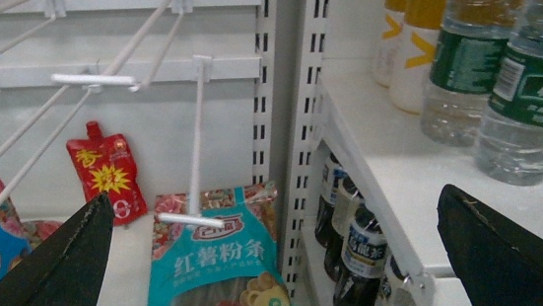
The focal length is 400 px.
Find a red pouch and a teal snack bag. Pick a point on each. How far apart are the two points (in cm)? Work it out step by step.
Red pouch: pixel (102, 159), depth ≈ 59.7 cm
Teal snack bag: pixel (219, 294), depth ≈ 47.6 cm
Offset across the image ≈ 23.7 cm
Depth offset = 59.7 − 47.6 = 12.1 cm
Straight-line distance = √(offset across the image² + depth offset²) = √(23.7² + 12.1²) = 26.6 cm
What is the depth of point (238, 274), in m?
0.496
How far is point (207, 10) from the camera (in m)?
0.509
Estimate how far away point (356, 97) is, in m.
0.505
